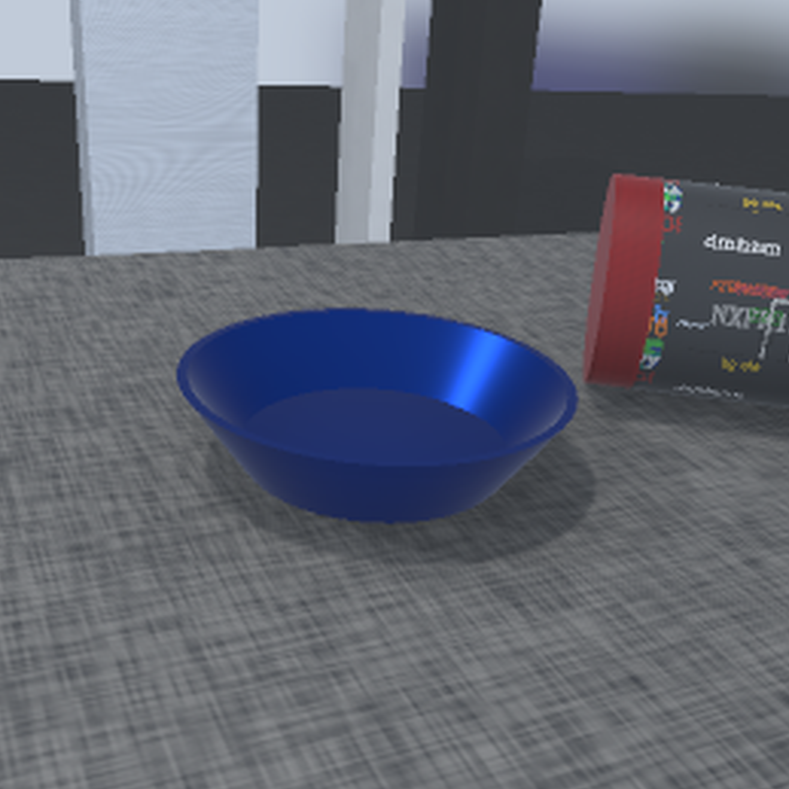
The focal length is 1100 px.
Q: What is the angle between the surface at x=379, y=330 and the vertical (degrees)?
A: 34
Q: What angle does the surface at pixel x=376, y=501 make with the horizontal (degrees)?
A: 55
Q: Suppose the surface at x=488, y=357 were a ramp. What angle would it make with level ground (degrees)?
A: 56
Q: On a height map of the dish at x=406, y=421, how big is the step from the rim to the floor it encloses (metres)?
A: 0.020
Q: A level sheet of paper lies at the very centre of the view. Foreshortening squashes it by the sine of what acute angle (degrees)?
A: 23
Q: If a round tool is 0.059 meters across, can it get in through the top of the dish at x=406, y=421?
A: yes
